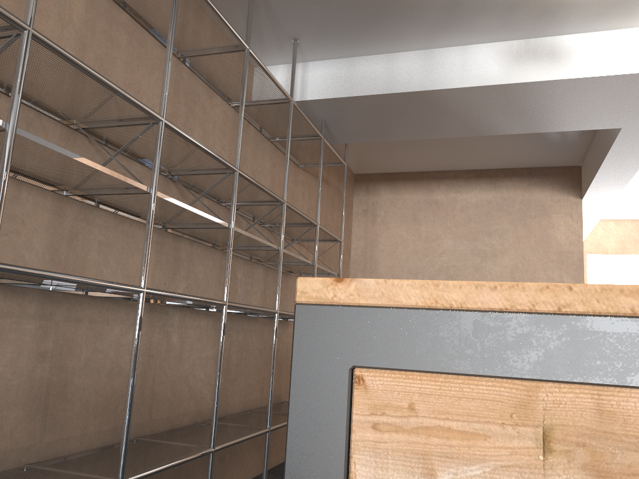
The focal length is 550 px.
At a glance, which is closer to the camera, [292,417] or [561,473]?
[561,473]

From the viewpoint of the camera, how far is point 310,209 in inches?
174

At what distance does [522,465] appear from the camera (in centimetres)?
42

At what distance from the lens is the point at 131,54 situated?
2.28 m

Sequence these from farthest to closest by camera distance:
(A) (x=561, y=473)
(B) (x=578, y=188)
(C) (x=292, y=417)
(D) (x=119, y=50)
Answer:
(B) (x=578, y=188)
(D) (x=119, y=50)
(C) (x=292, y=417)
(A) (x=561, y=473)

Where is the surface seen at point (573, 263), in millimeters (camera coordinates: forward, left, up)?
(4967, -2277, -226)

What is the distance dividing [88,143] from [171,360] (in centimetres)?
106

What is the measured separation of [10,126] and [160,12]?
1.42m

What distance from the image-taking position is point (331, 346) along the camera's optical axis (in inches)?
19.2

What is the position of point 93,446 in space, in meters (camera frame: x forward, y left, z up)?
(2.06, 0.84, -0.78)

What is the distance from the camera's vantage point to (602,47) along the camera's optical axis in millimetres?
2799

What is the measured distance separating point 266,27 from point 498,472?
2.88 m

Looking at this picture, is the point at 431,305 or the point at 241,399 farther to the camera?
the point at 241,399

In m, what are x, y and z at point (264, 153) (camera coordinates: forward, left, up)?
(3.56, 0.36, 0.55)

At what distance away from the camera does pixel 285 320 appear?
12.7 feet

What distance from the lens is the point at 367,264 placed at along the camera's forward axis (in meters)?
5.55

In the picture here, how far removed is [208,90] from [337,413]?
8.65 ft

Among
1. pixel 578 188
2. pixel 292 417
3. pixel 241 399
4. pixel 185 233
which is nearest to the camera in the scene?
pixel 292 417

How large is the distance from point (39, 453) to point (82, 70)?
124 cm

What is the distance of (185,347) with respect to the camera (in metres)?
2.67

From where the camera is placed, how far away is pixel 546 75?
2861 mm

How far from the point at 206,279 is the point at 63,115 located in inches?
46.4

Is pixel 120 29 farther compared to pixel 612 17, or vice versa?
pixel 612 17
